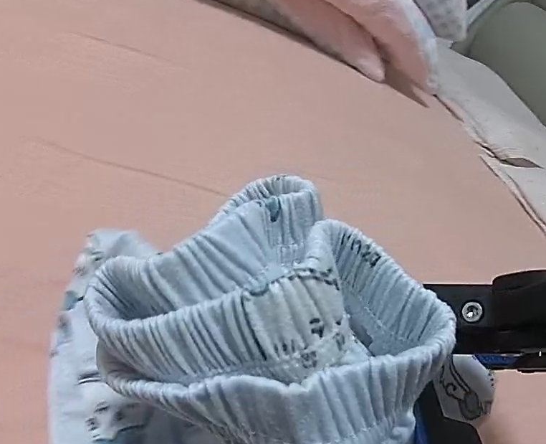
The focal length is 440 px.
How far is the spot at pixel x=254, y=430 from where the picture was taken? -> 8.5 centimeters
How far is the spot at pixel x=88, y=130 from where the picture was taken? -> 32.9 centimeters
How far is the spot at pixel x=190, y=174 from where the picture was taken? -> 34.5 centimeters
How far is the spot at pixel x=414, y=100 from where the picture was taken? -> 87.0 centimeters
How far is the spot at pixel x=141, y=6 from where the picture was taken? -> 58.9 centimeters
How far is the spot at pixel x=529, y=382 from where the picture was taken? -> 32.7 centimeters
